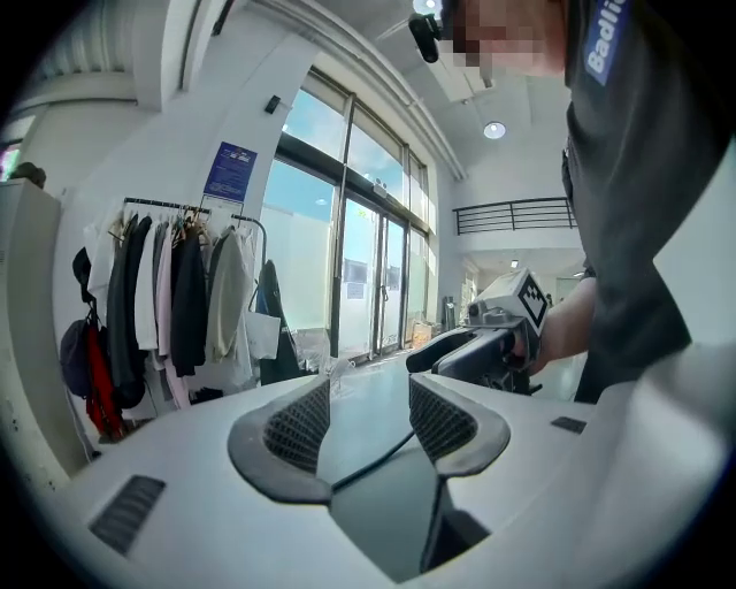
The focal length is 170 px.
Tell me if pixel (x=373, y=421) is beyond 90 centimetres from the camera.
Yes
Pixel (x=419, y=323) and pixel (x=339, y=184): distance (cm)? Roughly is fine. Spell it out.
Two hundred seventy-four centimetres
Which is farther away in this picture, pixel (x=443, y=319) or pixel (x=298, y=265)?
Pixel (x=443, y=319)
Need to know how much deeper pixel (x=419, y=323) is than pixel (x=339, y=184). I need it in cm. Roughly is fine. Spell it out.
One hundred thirty centimetres
